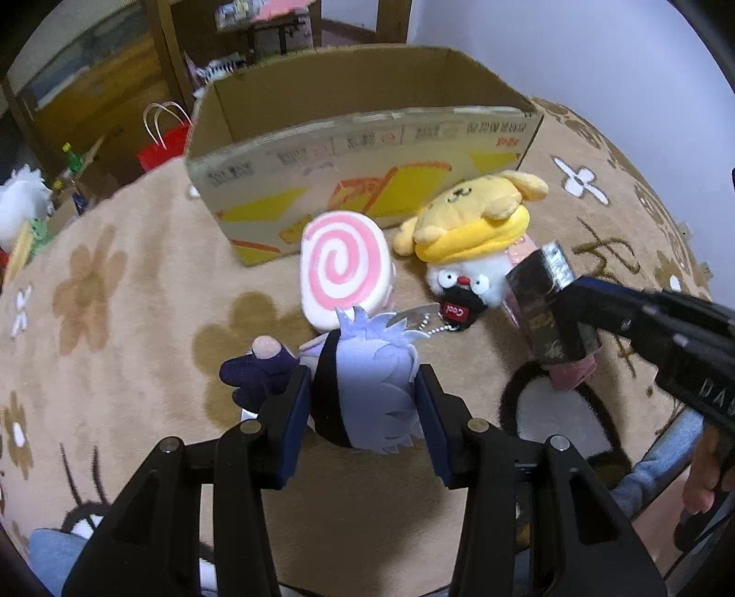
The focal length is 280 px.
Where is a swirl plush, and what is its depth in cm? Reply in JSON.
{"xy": [345, 267], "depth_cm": 15.8}
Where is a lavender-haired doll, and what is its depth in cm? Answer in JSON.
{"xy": [363, 368], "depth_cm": 11.2}
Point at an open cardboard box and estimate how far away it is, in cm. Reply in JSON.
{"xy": [368, 152], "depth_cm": 14.8}
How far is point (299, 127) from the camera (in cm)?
11.9
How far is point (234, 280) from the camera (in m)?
0.21
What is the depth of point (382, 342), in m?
0.12
